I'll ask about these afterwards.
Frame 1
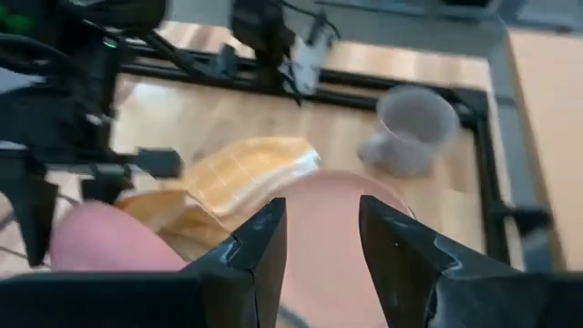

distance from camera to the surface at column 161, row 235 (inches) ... 15.8
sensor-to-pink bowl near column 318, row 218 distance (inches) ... 15.8
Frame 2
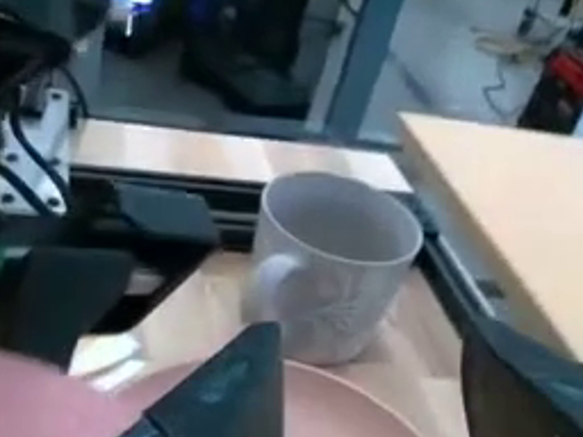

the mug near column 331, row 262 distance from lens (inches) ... 16.9
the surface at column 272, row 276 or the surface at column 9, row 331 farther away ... surface at column 272, row 276
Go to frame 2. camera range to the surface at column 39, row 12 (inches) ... 5.4
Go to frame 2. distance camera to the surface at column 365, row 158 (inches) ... 31.0
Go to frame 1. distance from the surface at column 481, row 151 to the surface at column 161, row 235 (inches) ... 20.0
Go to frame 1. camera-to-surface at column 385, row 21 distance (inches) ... 78.1
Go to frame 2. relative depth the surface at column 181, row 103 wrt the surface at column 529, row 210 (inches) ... 68.3
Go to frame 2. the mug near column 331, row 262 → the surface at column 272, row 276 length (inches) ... 1.6
